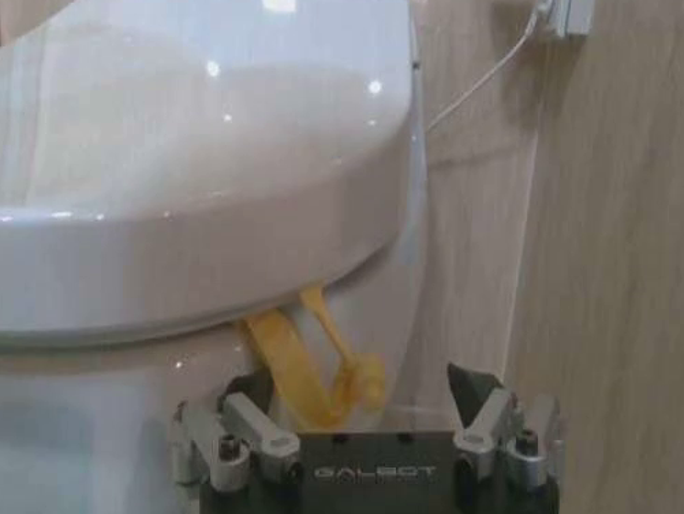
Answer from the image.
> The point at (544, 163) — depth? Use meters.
0.728 m
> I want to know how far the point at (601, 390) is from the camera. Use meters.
0.511 m
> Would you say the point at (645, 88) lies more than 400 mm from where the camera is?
yes
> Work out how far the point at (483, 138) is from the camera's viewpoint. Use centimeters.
75.8 cm
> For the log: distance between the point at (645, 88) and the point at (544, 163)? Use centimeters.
24.6 cm
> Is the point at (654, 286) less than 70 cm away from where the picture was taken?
yes
